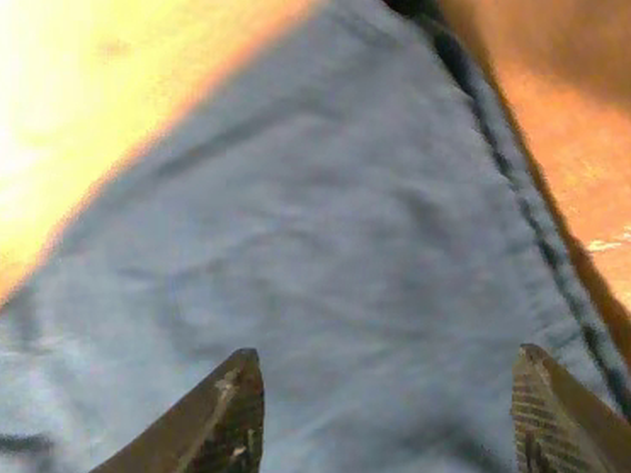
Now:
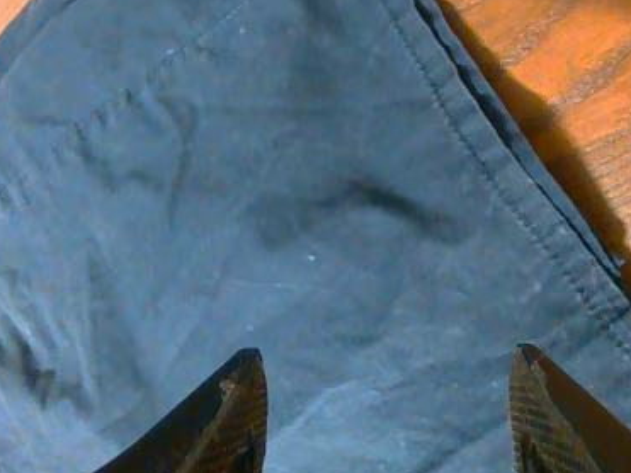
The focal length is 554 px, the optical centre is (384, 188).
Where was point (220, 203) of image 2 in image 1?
[296, 400]
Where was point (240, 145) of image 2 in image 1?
[325, 344]
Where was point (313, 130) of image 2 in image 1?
[407, 348]
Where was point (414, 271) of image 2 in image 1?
out of view
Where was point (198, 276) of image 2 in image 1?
out of view
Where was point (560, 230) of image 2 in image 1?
out of view
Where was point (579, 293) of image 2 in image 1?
out of view
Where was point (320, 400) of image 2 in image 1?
out of view
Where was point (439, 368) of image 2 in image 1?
out of view
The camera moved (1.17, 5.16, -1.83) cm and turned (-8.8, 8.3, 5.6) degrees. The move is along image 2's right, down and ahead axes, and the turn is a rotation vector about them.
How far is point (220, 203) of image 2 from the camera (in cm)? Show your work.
Match in image 1: (296, 400)
Lens distortion: small
With the camera's turn undone = (296, 400) rotated by (8.8, -8.3, -5.6) degrees = (234, 323)
Shift in y = 323 - 203 = 120 px
Pixels from centre = 323 - 188 = 135 px
Depth = (focal length * move down - pixels from centre * move ahead) / shift = (554 * 5.16 - 135 * (-1.83)) / 120 = (2858.64 - (-247.05)) / 120 = 3105.69 / 120 = 25.9 cm
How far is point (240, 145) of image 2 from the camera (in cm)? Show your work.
Match in image 1: (325, 344)
Lens distortion: small
With the camera's turn undone = (325, 344) rotated by (8.8, -8.3, -5.6) degrees = (257, 267)
Shift in y = 267 - 145 = 122 px
Pixels from centre = 267 - 188 = 79 px
Depth = (focal length * move down - pixels from centre * move ahead) / shift = (554 * 5.16 - 79 * (-1.83)) / 122 = (2858.64 - (-144.57)) / 122 = 3003.21 / 122 = 24.6 cm
